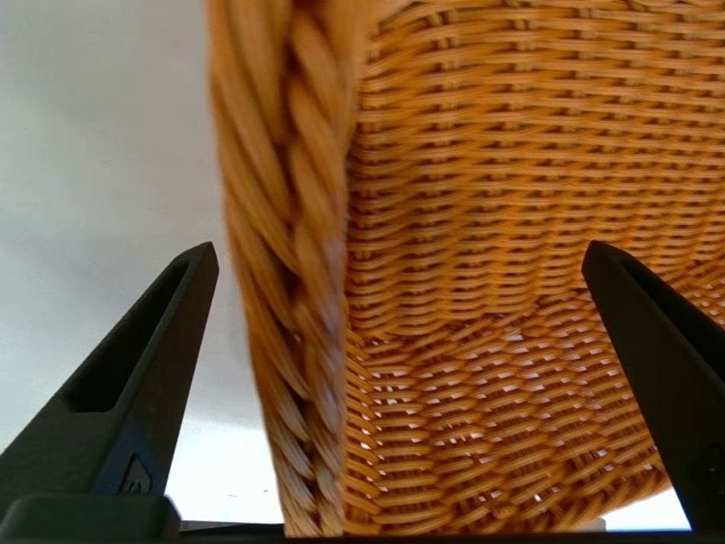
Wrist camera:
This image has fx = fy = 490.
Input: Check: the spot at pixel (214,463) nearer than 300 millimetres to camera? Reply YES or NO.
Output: YES
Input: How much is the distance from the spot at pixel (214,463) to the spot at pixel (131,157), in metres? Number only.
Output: 0.145
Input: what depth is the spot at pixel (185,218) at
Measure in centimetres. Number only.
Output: 14.6
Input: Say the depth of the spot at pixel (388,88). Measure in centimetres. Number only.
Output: 14.2
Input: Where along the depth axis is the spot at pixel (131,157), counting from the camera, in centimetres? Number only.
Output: 13.1
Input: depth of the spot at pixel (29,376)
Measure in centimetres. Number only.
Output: 15.9
